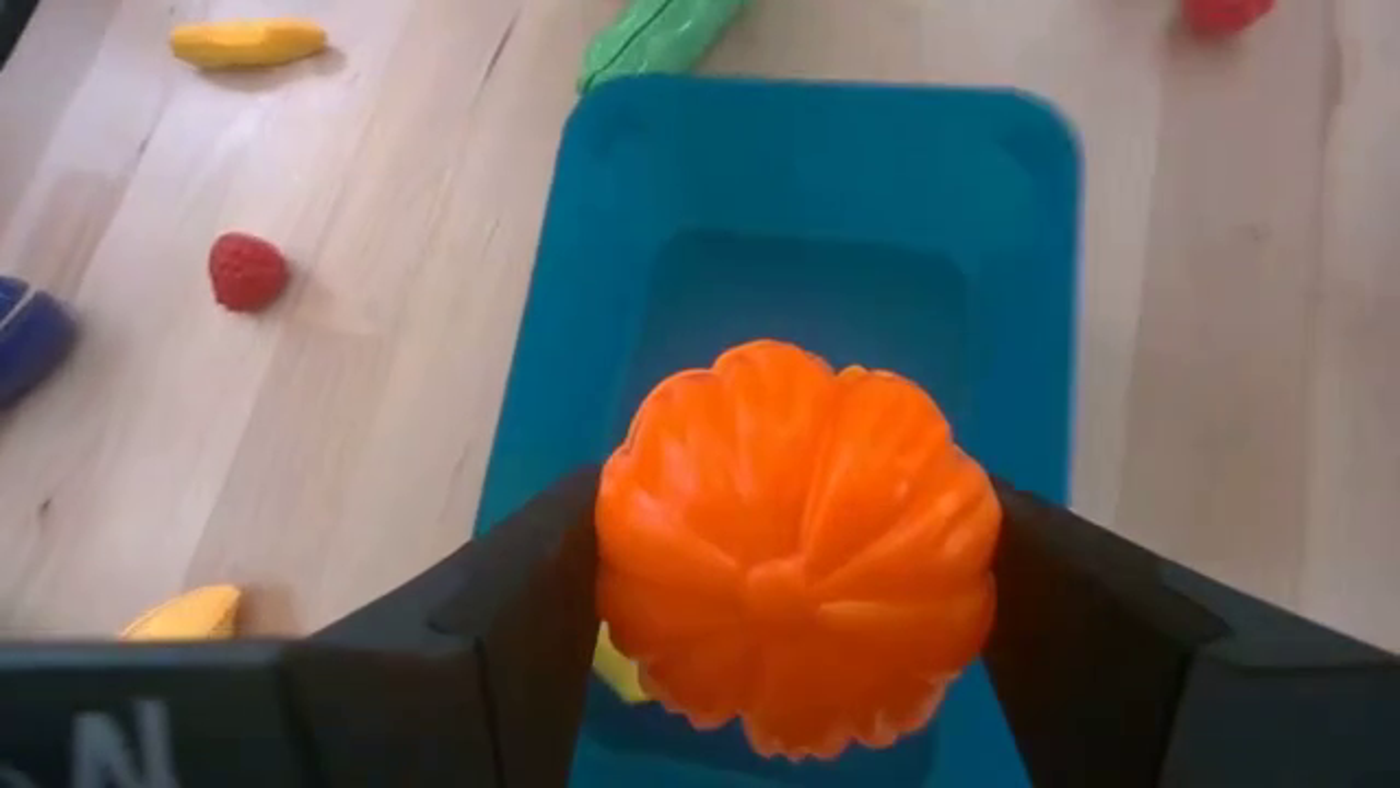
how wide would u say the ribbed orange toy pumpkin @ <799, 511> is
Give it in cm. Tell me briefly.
The ribbed orange toy pumpkin @ <799, 511>: about 4.9 cm.
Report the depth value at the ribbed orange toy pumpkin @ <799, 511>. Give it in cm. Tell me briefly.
About 8.4 cm.
